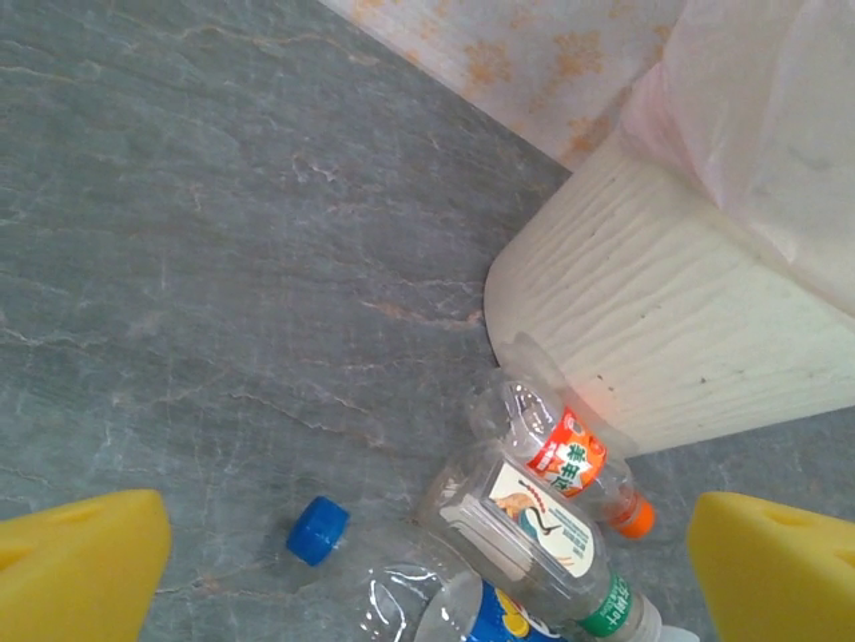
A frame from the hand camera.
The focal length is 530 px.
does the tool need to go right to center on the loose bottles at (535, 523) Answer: Yes
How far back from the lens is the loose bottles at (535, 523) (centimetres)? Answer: 29.8
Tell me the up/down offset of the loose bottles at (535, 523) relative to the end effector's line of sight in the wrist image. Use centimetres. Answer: down by 16.1
